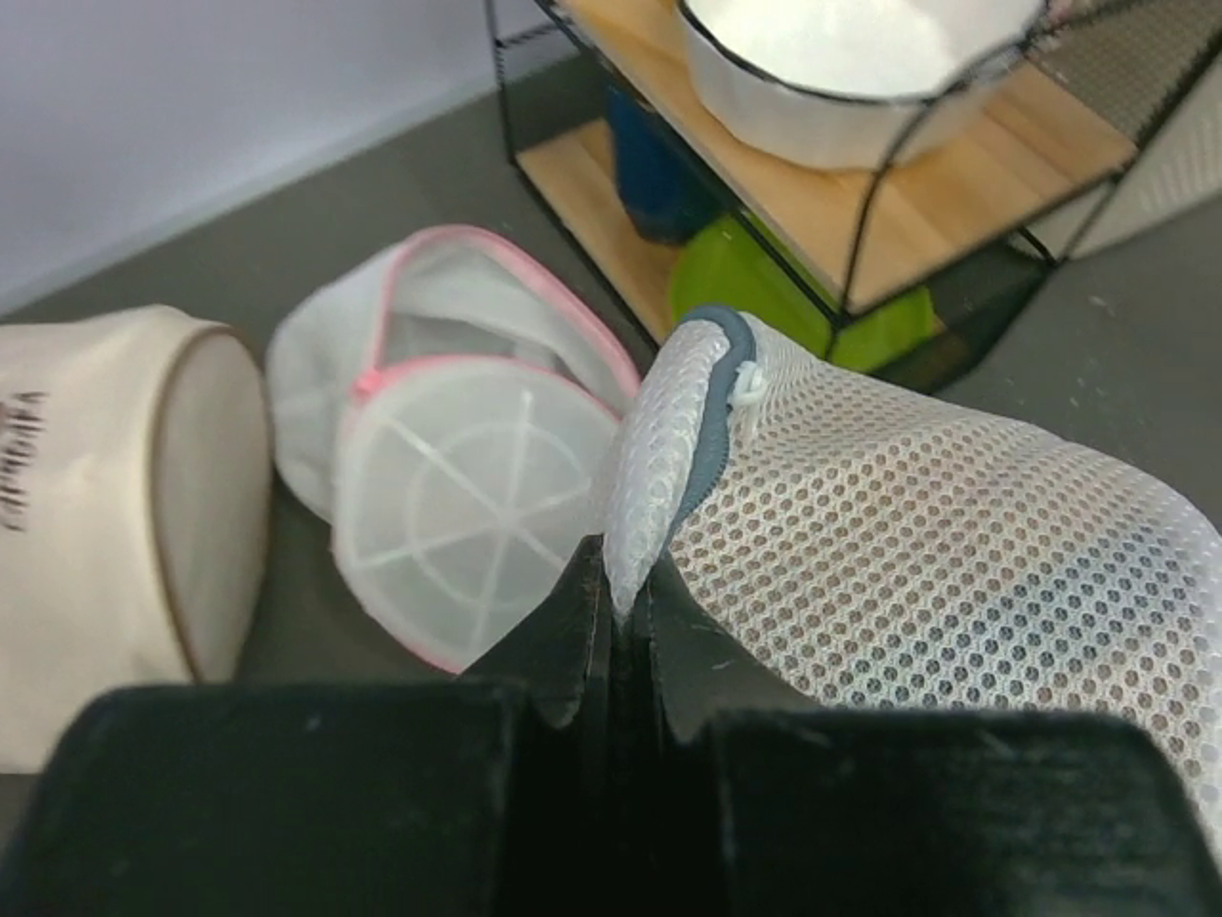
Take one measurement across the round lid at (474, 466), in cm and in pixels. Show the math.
Actual size ~ 14.1 cm
Opposite edges: (376, 620), (536, 370)
Size in the image = sqrt((536 - 376)**2 + (620 - 370)**2) = 297 px
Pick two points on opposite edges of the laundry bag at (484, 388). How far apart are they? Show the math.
Actual size ~ 17.9 cm
Opposite edges: (333, 540), (576, 297)
Size in the image = sqrt((576 - 333)**2 + (540 - 297)**2) = 344 px
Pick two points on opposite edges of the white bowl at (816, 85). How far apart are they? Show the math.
Actual size ~ 11.0 cm
Opposite edges: (694, 85), (997, 85)
Size in the image = 997 - 694 = 303 px
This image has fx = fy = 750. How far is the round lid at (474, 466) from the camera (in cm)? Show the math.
Distance = focal length * actual size / size in the image = 750 * 14.1 / 297 = 35.6 cm
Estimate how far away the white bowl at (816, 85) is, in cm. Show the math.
Distance = focal length * actual size / size in the image = 750 * 11.0 / 303 = 27.2 cm
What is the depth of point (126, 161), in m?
0.483
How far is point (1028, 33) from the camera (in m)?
0.263
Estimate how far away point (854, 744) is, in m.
0.032
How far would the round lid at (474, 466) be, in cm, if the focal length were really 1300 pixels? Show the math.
Distance = focal length * actual size / size in the image = 1300 * 14.1 / 297 = 61.7 cm
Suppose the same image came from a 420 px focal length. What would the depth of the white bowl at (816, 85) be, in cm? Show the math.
Distance = focal length * actual size / size in the image = 420 * 11.0 / 303 = 15.2 cm
